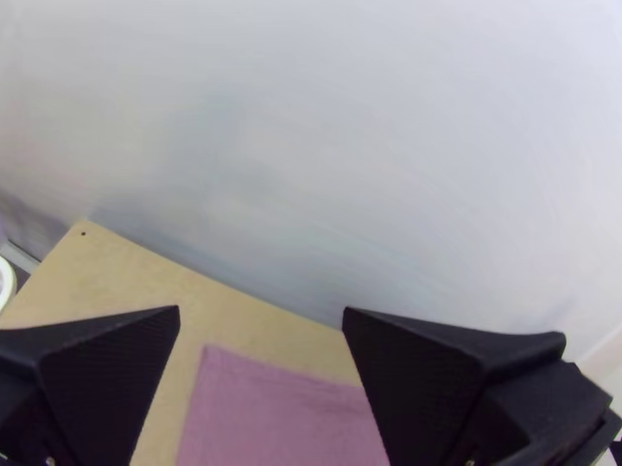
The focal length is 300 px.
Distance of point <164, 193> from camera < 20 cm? no
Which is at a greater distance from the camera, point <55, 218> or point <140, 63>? point <55, 218>
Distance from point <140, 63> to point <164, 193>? 19 cm
